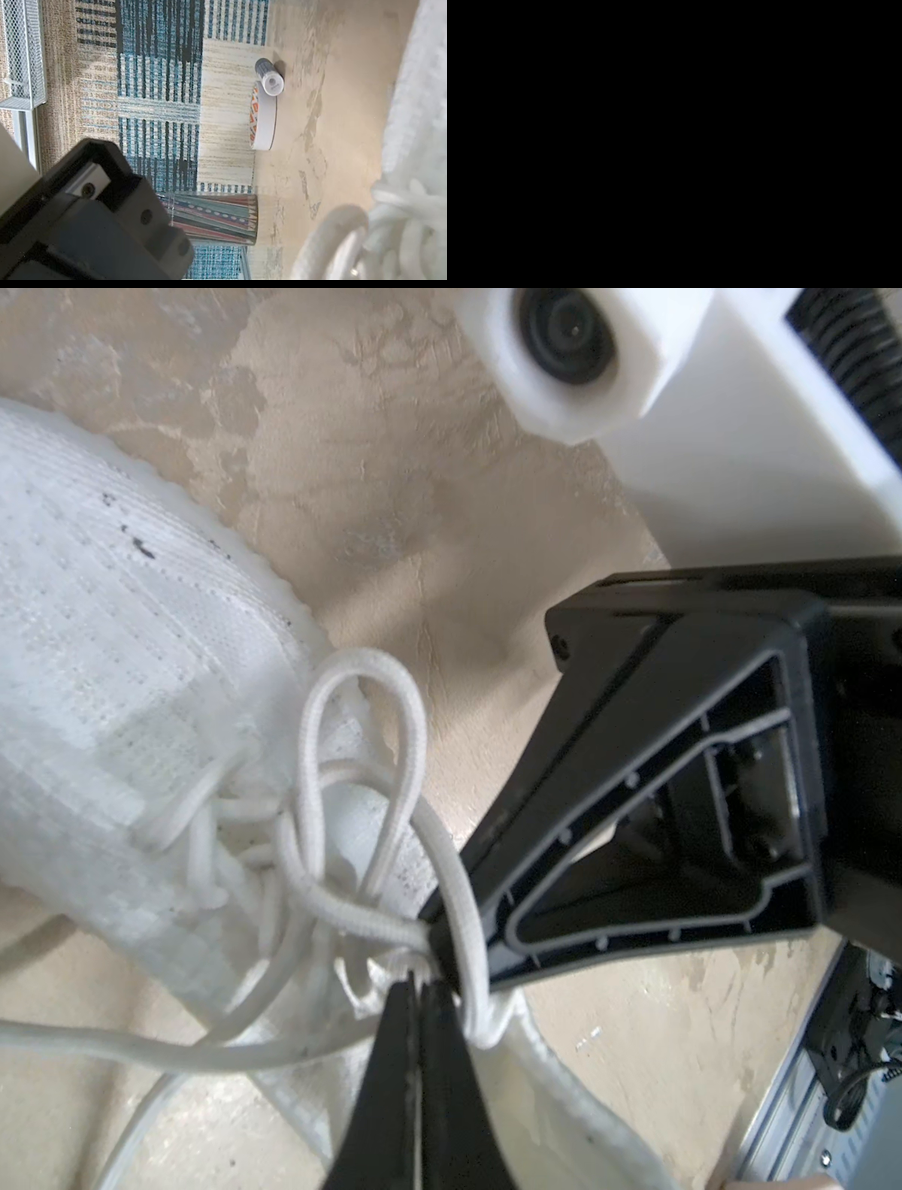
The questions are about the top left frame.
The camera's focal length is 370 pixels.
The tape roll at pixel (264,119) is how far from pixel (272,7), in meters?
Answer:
0.180 m
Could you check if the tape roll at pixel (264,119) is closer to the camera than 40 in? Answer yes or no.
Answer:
yes
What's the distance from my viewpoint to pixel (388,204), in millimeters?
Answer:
96 mm
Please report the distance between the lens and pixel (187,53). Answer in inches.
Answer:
27.8 in
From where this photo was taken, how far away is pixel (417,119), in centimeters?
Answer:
10.3 cm
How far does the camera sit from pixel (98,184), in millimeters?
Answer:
162 mm
